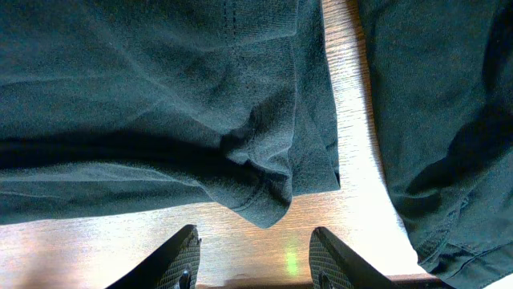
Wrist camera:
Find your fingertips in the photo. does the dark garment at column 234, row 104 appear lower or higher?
higher
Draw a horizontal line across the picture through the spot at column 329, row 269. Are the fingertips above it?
yes
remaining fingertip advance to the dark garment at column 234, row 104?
48 mm
